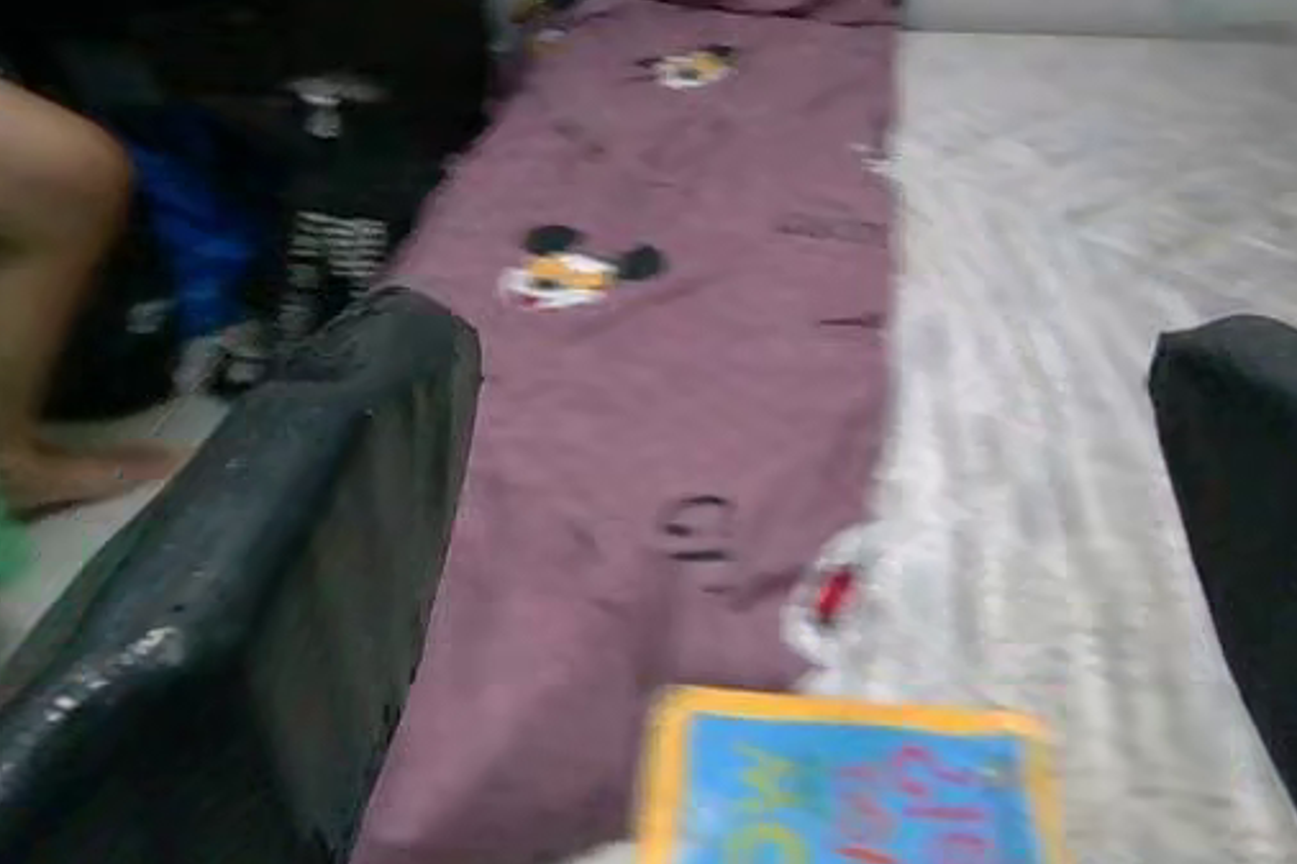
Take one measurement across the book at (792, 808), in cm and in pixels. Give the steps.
True span ≈ 18.8 cm
Endpoints: (636, 808), (1059, 808)
Apparent span = 1059 − 636 = 423 px
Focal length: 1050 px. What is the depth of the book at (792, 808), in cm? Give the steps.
Depth = focal length × true span ÷ apparent span = 1050 × 18.8 ÷ 423 = 46.7 cm
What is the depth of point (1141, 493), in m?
0.652
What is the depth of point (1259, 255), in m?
0.912
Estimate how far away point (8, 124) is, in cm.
92.4
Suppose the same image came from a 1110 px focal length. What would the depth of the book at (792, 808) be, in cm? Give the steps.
Depth = focal length × true span ÷ apparent span = 1110 × 18.8 ÷ 423 = 49.3 cm
